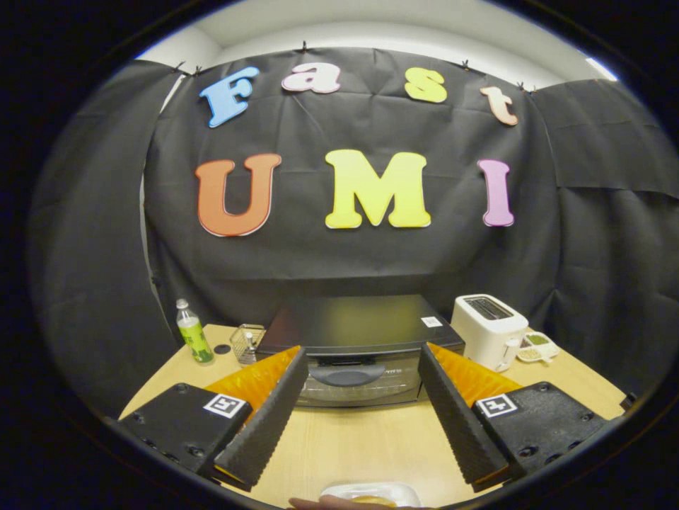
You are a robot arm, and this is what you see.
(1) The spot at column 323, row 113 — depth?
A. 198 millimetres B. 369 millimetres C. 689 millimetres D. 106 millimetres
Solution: C
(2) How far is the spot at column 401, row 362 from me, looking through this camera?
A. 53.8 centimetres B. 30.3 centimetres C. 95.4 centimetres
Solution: B
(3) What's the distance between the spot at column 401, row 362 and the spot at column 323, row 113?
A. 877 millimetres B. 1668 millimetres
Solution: A
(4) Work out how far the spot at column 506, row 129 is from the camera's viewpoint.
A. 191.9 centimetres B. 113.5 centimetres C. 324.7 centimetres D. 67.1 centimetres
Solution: D
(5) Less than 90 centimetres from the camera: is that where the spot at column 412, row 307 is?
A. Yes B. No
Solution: A
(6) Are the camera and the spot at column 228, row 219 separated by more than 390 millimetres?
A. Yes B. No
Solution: A
